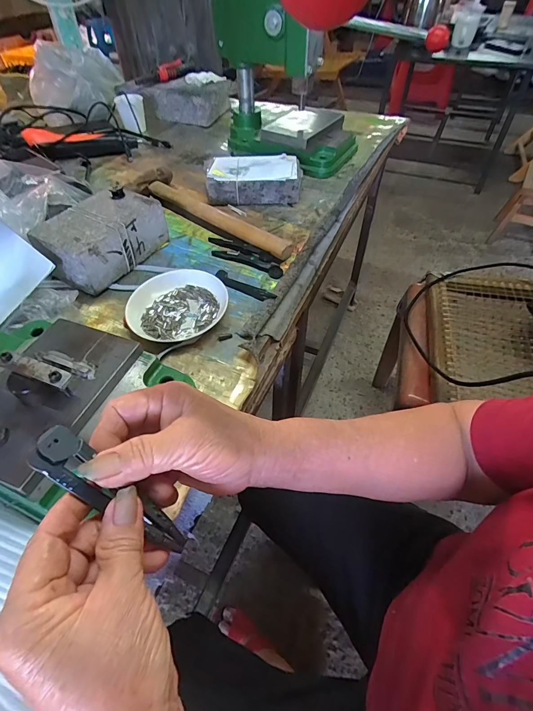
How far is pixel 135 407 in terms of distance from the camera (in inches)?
8.39

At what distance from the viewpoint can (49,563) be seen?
0.538 ft

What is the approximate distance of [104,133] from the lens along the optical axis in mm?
689

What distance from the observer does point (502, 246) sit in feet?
4.271

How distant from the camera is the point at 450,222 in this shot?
1353 millimetres

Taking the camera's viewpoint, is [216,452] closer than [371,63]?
Yes

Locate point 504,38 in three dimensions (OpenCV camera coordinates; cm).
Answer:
(80.6, -107.4, 120.5)

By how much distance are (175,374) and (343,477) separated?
18.6cm

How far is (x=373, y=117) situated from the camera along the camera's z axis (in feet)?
2.518

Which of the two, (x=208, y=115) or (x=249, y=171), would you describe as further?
(x=208, y=115)

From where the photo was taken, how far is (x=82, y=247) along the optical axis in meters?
0.411

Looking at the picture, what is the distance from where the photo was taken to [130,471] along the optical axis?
0.625 feet

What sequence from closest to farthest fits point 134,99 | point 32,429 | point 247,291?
point 32,429
point 247,291
point 134,99

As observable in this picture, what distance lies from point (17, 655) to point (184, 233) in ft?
1.624

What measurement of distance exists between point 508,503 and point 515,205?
1.306m

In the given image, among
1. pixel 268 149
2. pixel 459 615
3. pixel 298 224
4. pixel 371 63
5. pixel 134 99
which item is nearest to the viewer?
pixel 459 615

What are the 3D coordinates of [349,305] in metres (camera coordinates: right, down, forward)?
(0.278, -0.167, 1.183)

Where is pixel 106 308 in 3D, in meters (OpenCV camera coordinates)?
(-0.200, -0.059, 0.444)

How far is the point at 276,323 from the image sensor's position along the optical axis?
0.425 meters

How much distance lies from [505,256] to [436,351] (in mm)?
1045

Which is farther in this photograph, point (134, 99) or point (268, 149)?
point (134, 99)

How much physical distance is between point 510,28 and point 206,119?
48.98 inches

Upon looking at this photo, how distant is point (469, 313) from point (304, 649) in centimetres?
67.4
